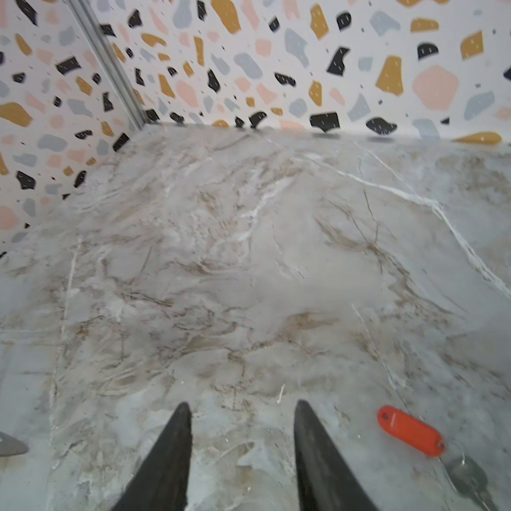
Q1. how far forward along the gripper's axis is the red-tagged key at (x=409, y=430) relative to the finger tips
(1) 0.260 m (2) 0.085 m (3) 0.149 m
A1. (2)

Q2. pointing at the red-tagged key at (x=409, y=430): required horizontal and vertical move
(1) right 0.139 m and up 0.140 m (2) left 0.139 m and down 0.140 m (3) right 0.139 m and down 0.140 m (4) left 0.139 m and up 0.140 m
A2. (3)

